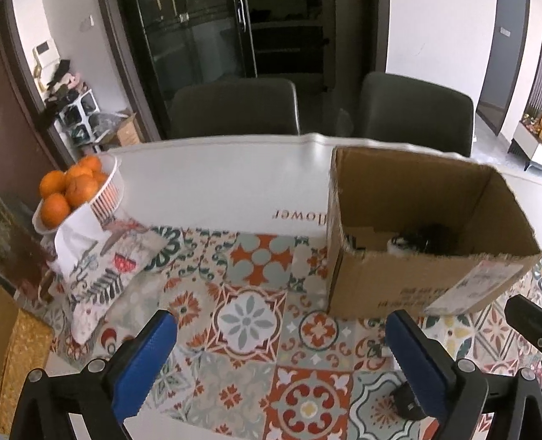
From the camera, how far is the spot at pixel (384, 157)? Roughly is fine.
The camera is 28 centimetres from the spot at pixel (384, 157).
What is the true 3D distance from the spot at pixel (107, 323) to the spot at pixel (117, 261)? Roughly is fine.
About 10 centimetres apart.
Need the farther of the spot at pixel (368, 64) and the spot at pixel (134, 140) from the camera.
It's the spot at pixel (134, 140).
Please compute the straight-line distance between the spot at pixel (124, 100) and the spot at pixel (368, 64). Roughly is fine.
About 156 centimetres, straight-line.
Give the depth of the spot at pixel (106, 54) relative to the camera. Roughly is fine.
Approximately 115 centimetres.
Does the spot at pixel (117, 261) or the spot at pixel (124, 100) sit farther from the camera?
the spot at pixel (124, 100)
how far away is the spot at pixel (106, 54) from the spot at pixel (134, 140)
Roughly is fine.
It's about 69 centimetres.
